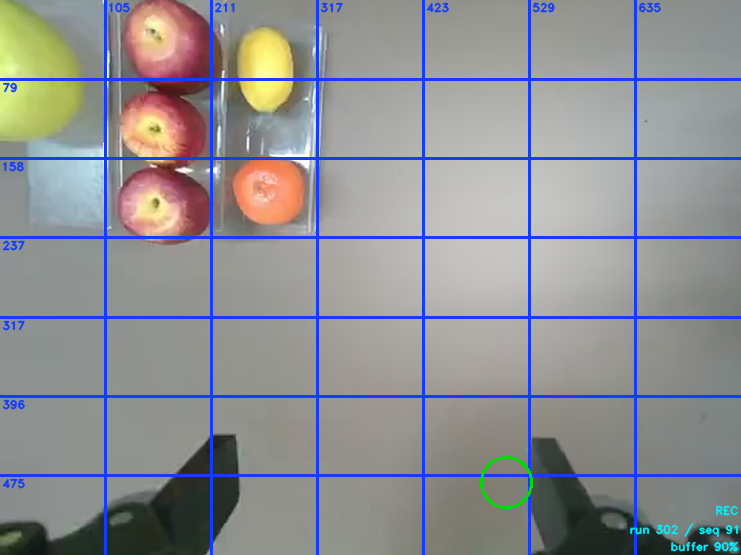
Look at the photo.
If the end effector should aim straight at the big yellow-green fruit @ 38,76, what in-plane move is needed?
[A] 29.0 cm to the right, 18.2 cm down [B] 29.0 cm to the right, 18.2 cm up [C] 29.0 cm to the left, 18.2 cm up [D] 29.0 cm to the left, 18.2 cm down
C
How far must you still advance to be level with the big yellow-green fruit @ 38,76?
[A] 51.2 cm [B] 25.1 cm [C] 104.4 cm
B
